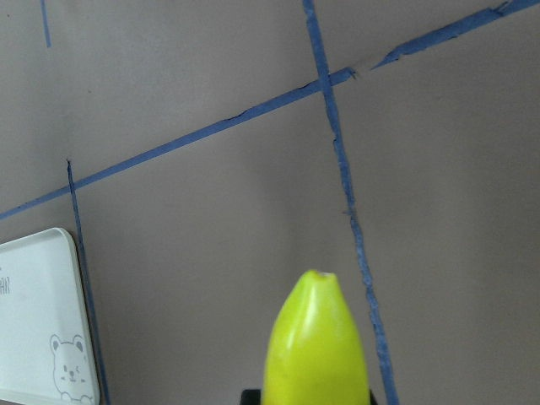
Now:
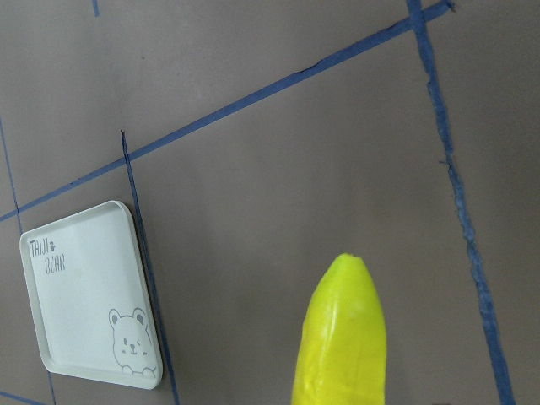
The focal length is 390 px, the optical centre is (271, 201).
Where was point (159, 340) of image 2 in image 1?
[97, 368]
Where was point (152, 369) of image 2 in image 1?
[89, 397]
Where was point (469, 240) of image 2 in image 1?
[367, 286]
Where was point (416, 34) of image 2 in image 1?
[324, 95]
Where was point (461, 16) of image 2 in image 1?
[361, 83]
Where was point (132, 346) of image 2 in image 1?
[72, 373]
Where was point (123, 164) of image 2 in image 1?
[68, 192]
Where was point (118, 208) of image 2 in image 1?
[61, 236]
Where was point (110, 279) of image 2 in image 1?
[53, 305]
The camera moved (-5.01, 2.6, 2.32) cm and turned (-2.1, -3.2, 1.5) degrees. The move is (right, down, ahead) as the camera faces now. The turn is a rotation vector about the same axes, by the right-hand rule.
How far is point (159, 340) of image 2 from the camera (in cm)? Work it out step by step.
In image 1: (97, 368)
Lens distortion: small
Corrected for the turn = (97, 368) rotated by (2.1, 3.2, -1.5) degrees = (129, 352)
Shift in x = 129 − 159 = -30 px
Pixels from centre = 129 − 271 = -142 px
Depth = (focal length × move right − pixels from centre × move ahead) ÷ shift = (390 × (-5.01) − (-142) × 2.32) ÷ (-30) = (-1953.9 − (-329.44)) ÷ (-30) = -1624.46 ÷ (-30) = 54.1 cm
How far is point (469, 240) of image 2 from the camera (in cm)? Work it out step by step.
In image 1: (367, 286)
Lens distortion: small
Corrected for the turn = (367, 286) rotated by (2.1, 3.2, -1.5) degrees = (392, 269)
Shift in x = 392 − 469 = -77 px
Pixels from centre = 392 − 271 = 121 px
Depth = (focal length × move right − pixels from centre × move ahead) ÷ shift = (390 × (-5.01) − 121 × 2.32) ÷ (-77) = (-1953.9 − 280.72) ÷ (-77) = -2234.62 ÷ (-77) = 29.0 cm
